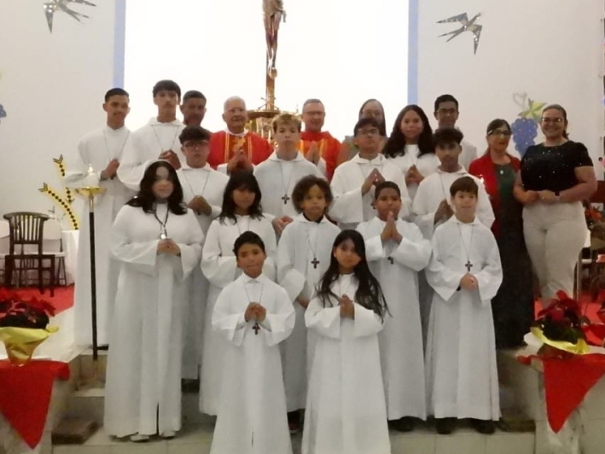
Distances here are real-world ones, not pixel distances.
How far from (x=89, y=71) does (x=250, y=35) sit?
2.53 m

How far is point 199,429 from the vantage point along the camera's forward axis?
4815mm

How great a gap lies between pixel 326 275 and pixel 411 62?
8.14m

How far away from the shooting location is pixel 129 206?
15.6 feet

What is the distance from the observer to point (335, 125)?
12289 mm

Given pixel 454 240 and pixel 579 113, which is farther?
pixel 579 113

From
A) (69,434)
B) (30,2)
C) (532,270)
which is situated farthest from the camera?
(30,2)

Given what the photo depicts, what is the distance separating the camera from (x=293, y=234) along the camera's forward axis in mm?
4703

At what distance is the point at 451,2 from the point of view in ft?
38.7

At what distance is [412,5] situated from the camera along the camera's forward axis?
11.8 metres

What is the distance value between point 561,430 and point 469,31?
8.37 m

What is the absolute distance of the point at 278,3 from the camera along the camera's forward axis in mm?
10508

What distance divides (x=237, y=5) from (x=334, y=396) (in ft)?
30.7

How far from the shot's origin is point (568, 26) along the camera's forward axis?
39.1 ft

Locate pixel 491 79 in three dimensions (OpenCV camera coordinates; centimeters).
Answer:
(283, -220, 1175)

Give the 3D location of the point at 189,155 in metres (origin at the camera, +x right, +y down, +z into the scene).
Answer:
(-0.70, -0.44, 5.01)

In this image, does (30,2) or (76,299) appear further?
(30,2)

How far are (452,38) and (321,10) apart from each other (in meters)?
2.15

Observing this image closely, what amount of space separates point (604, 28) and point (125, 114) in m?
8.68

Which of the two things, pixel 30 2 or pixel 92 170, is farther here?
pixel 30 2

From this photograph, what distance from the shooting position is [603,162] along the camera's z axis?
11.7 meters

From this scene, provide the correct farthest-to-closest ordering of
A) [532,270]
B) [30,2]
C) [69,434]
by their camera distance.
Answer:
[30,2] > [532,270] > [69,434]

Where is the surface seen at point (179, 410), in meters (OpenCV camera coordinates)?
(-0.69, 1.04, 4.65)
